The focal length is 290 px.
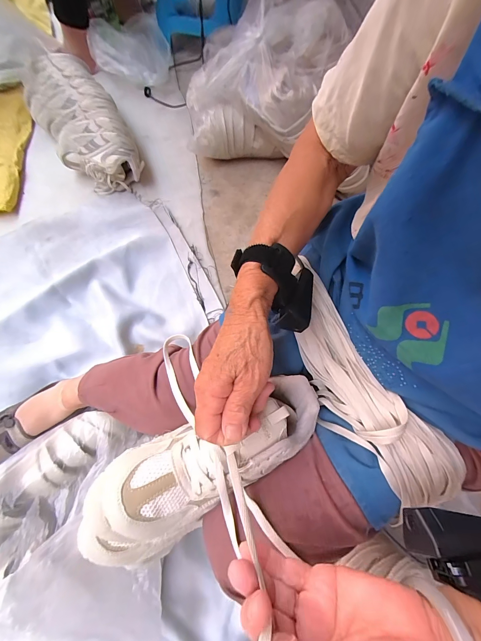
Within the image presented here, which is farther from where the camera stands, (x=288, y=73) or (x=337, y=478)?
(x=288, y=73)

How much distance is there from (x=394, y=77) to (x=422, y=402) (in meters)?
0.282

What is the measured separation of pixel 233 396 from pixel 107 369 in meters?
0.310

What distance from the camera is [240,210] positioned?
88.0 centimetres

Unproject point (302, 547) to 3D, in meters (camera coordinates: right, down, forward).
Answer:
(0.058, 0.211, 0.266)

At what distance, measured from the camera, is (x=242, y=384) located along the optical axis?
22.9 centimetres

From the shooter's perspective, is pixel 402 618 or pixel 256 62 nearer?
pixel 402 618

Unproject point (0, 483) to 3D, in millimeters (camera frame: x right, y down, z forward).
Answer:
(-384, 261, 460)

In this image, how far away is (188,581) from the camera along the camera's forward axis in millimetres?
553

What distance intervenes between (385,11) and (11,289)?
88.1 cm

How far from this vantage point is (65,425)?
0.506m

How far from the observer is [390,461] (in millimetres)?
286

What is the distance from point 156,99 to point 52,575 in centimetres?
133.4

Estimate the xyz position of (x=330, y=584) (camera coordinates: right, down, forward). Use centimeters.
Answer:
(6.0, 17.8, 19.3)

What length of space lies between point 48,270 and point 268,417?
0.752 m

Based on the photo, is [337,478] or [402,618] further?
[337,478]

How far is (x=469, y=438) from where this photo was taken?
0.286 meters

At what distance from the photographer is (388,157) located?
25.6 cm

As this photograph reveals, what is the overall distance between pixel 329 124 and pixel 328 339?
0.711 ft

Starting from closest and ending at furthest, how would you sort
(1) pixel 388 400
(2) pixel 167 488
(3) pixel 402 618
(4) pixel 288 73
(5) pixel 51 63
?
(3) pixel 402 618, (2) pixel 167 488, (1) pixel 388 400, (4) pixel 288 73, (5) pixel 51 63

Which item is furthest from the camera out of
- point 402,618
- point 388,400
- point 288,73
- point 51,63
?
point 51,63

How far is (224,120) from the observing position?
0.836 meters

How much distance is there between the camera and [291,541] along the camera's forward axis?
26.4 cm
